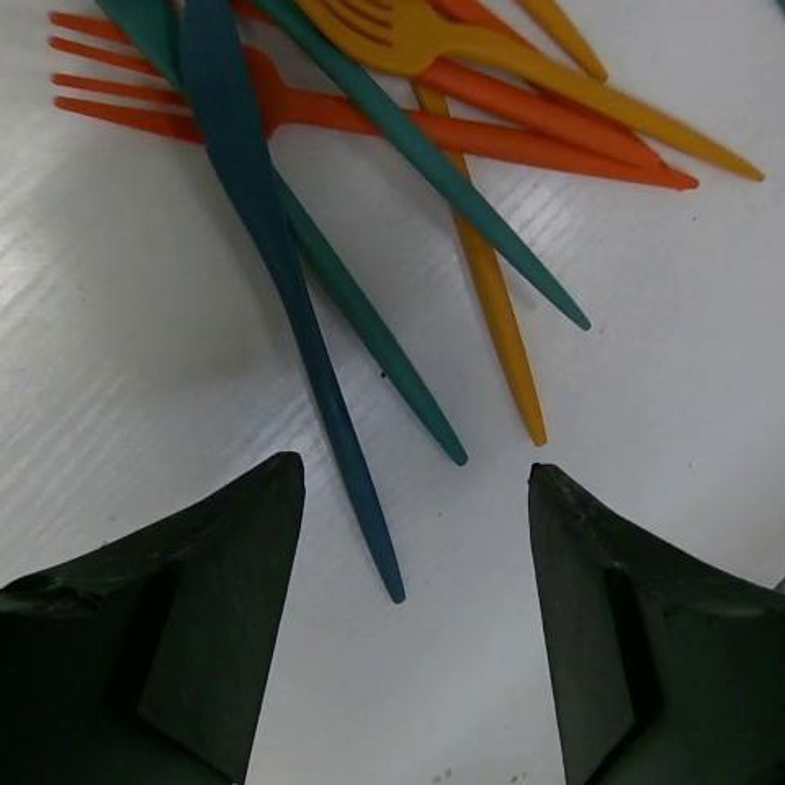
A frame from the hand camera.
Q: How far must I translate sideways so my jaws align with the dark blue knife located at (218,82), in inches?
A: Approximately 1.7 in to the left.
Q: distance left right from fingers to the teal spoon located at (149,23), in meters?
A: Just about 0.054 m to the left.
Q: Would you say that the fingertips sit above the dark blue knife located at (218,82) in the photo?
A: No.
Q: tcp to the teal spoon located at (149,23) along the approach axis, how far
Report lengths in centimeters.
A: About 6.0 cm along the axis.
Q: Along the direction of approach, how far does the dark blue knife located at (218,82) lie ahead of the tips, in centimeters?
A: That'd be 5.8 cm.
